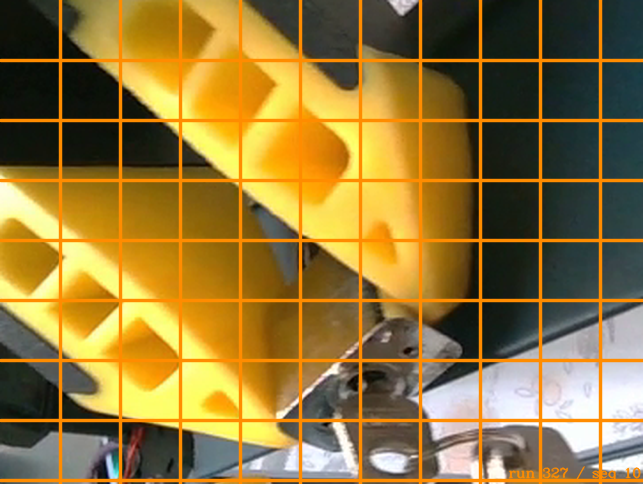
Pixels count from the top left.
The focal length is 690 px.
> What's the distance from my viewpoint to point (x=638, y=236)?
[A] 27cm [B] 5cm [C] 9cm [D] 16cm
C
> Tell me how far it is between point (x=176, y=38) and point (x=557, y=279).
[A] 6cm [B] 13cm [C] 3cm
A
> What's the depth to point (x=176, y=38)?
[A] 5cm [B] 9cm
B
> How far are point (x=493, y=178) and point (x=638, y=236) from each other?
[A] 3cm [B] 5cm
A
